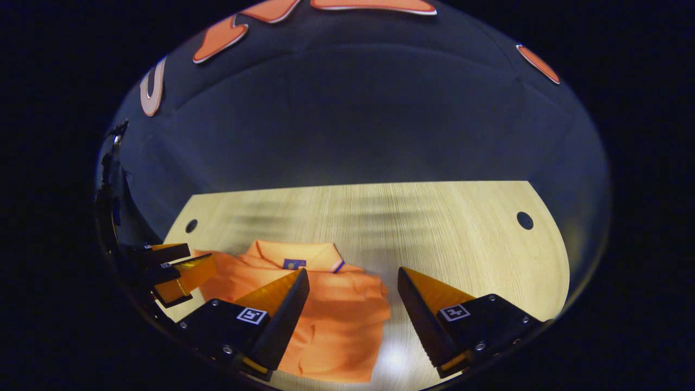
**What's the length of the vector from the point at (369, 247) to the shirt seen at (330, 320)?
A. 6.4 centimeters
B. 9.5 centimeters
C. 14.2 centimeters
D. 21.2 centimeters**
C

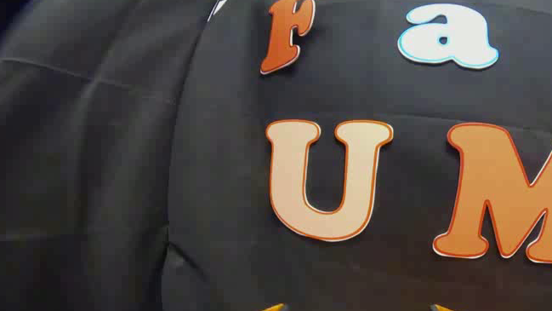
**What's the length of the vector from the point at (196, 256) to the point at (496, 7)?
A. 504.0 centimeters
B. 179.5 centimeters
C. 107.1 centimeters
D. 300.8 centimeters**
C

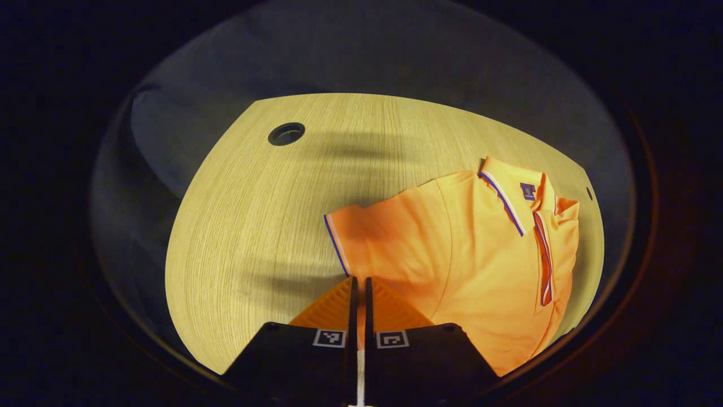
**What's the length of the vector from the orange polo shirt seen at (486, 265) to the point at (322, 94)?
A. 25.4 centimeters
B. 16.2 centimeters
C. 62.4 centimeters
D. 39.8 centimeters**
D

